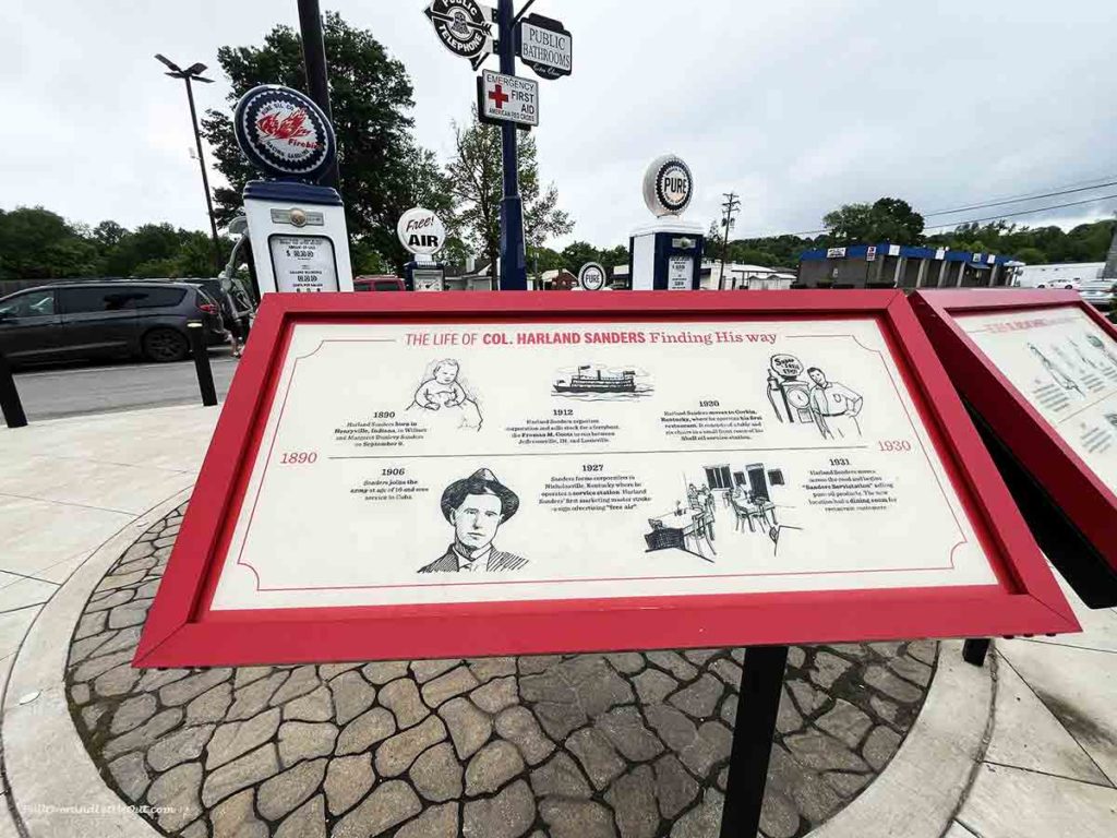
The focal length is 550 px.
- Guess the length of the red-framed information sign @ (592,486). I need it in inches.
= 50.5
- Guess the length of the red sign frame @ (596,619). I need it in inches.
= 49.0
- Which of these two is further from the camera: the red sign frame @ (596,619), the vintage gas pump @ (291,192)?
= vintage gas pump
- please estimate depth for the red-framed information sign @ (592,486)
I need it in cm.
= 88.7
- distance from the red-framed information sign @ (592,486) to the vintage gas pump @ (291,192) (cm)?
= 176.3
